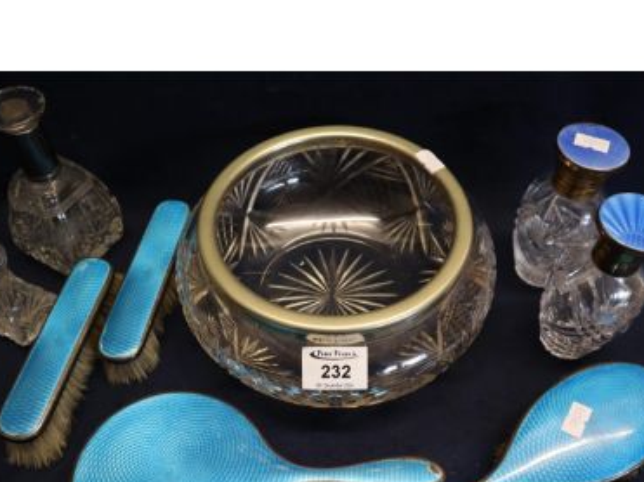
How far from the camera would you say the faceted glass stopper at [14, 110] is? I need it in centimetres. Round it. 76
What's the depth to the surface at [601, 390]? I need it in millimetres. 767
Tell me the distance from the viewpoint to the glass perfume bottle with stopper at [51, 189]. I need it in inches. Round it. 32
